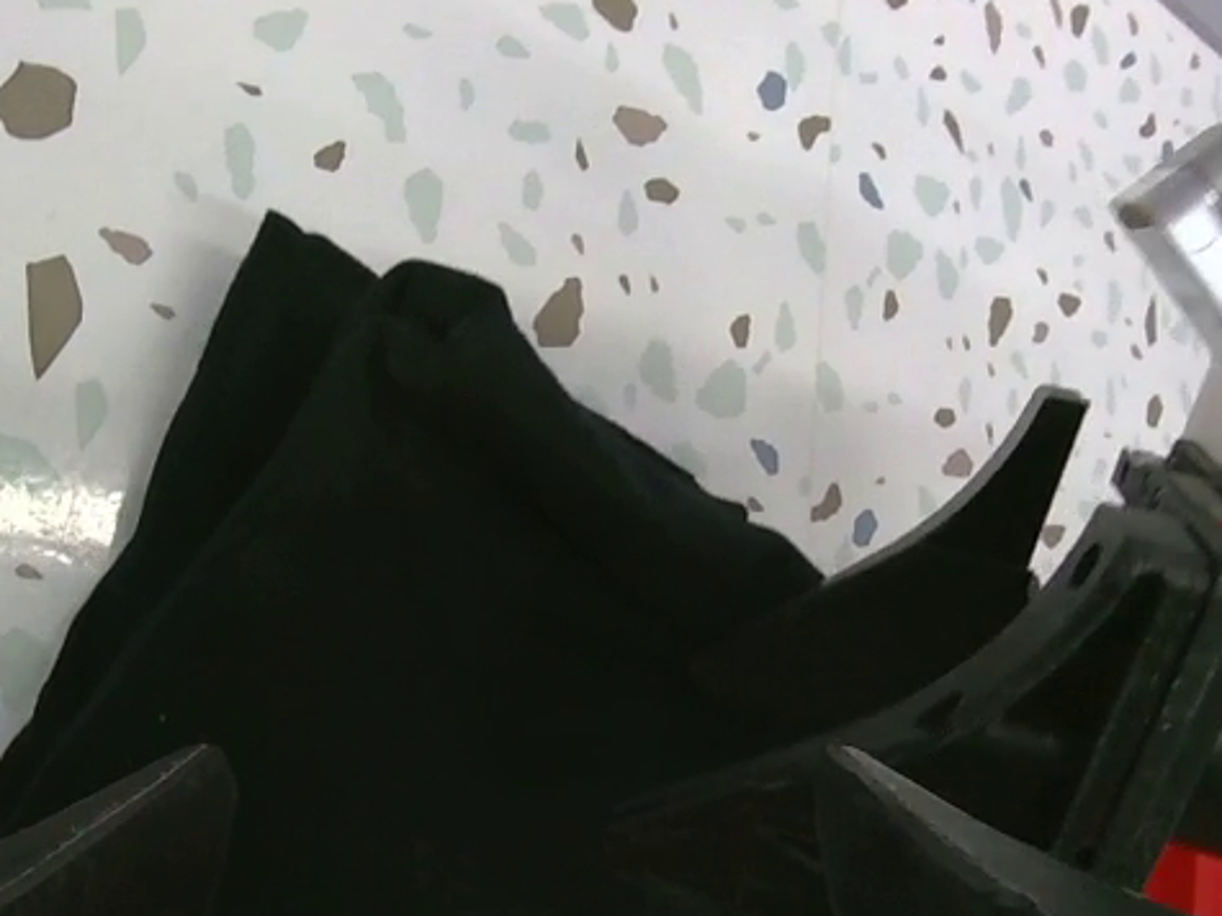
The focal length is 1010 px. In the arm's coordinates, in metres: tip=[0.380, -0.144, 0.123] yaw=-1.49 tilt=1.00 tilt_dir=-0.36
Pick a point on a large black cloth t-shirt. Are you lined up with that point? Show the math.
Large black cloth t-shirt: pixel (412, 582)
Going straight down, the gripper lands at: (282, 711)
Offset right in the picture ≈ 0.034 m
Offset up in the picture ≈ 0.031 m
Picture right, in the arm's axes = (cos(yaw), sin(yaw)) = (cos(-1.49), sin(-1.49)) = (0.081, -0.997)
Picture up, in the arm's axes = (-sin(yaw), cos(yaw)) = (0.997, 0.081)
Move = offset right · picture right + offset up · picture up = 0.034 · (0.081, -0.997) + 0.031 · (0.997, 0.081) = (0.034, -0.031) m
New position = tip + move = (0.380, -0.144) + (0.034, -0.031) = (0.414, -0.175) m
Distance to move = √(0.034² + (-0.031)²) = 0.046 m
Lined up (within 0.02 m)? 0.046 ≥ 0.02, so no
